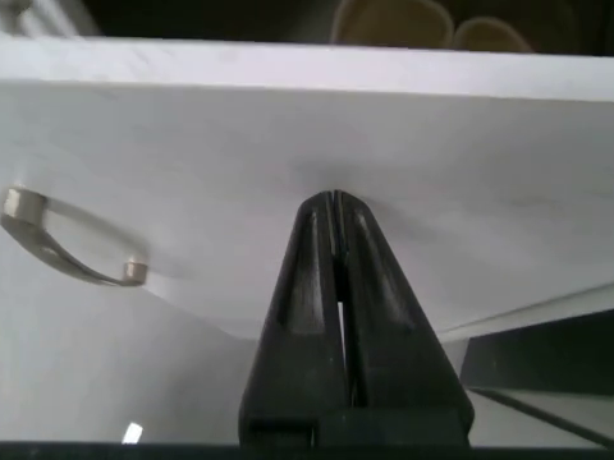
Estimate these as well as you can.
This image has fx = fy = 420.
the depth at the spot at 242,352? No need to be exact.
82 cm
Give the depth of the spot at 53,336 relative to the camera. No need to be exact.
86 cm
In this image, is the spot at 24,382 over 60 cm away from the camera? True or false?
true
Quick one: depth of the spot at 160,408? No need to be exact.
82 cm
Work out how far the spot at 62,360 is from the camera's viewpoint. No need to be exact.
84 cm
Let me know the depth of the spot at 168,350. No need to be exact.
85 cm
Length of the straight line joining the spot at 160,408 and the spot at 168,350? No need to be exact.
11 cm
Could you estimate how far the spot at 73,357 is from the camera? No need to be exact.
84 cm
